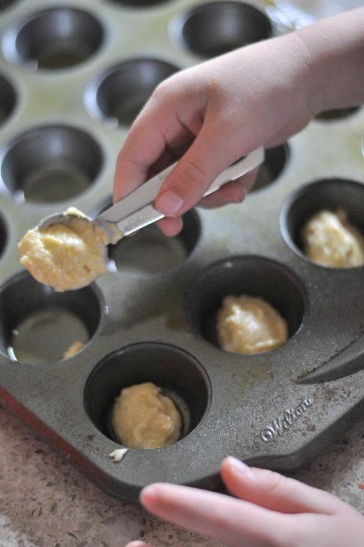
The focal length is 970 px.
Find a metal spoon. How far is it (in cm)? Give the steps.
Pixel: (144, 201)
Endpoints: (39, 228), (262, 159)
Apparent size = √((262 - 39)² + (228 - 159)²) = 233 px
Physical size ≈ 8.6 cm
Distance = focal length · physical size / apparent size = 970 · 8.6 / 233 = 35.8 cm
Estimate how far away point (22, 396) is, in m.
0.336
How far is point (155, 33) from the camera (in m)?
0.475
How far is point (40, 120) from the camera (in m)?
0.435
